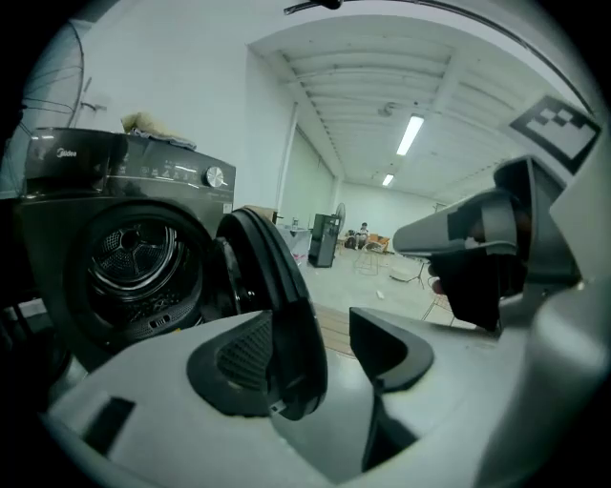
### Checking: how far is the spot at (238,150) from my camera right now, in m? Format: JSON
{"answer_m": 1.155}

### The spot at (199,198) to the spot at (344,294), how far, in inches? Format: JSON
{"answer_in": 75.7}

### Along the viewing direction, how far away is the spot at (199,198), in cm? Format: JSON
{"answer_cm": 34.4}

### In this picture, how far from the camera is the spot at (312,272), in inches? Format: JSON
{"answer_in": 96.6}

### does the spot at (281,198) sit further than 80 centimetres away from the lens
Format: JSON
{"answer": true}

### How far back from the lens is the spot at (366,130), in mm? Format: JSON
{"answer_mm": 2304}

